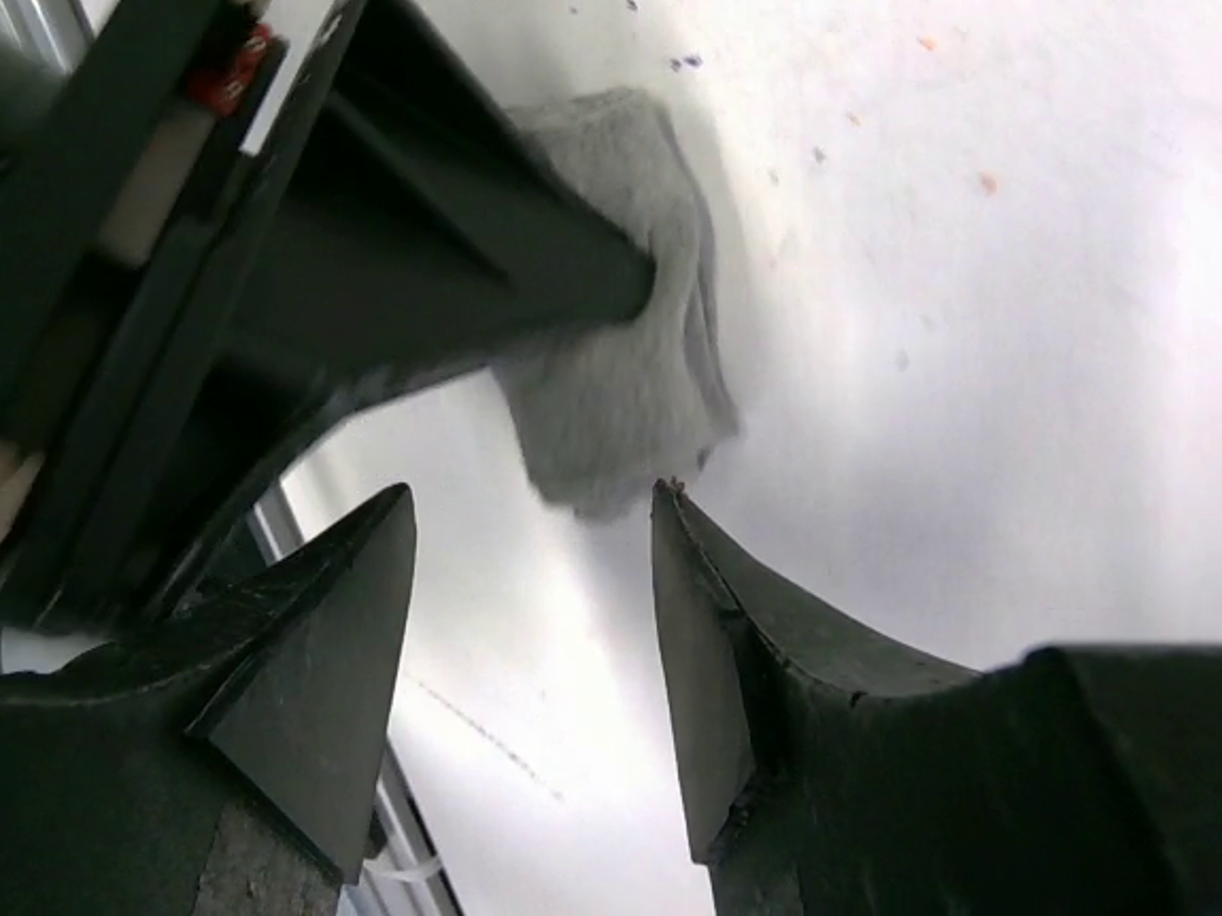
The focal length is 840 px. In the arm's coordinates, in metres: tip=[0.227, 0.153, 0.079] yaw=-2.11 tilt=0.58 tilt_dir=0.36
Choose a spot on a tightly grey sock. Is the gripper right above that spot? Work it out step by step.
Tightly grey sock: pixel (623, 406)
Where the gripper would land: (637, 387)
Gap right in the picture ≈ -0.003 m
Gap up in the picture ≈ -0.005 m
Picture right, in the arm's axes = (cos(yaw), sin(yaw)) = (cos(-2.11), sin(-2.11)) = (-0.513, -0.858)
Picture up, in the arm's axes = (-sin(yaw), cos(yaw)) = (0.858, -0.513)
Move = gap right * picture right + gap up * picture up = -0.003 * (-0.513, -0.858) + (-0.005) * (0.858, -0.513) = (-0.003, 0.005) m
New position = tip + move = (0.227, 0.153) + (-0.003, 0.005) = (0.224, 0.158) m
Length of the move = sqrt((-0.003)^2 + 0.005^2) = 0.006 m
Lined up (within 0.02 m)? 0.006 < 0.02, so yes
